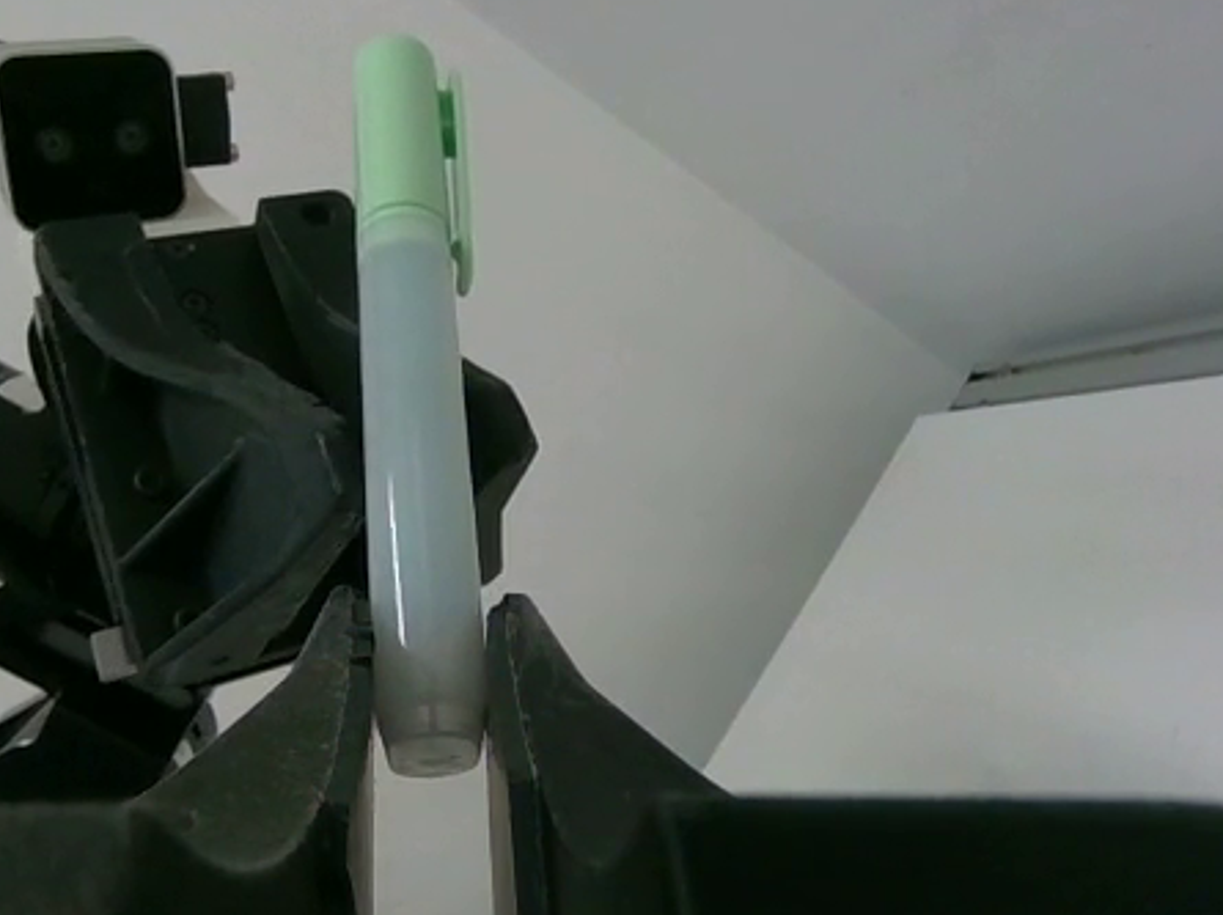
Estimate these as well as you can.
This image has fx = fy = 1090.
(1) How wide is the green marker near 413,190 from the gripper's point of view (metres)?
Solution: around 0.013 m
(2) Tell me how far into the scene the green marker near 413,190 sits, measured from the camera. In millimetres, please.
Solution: around 153 mm
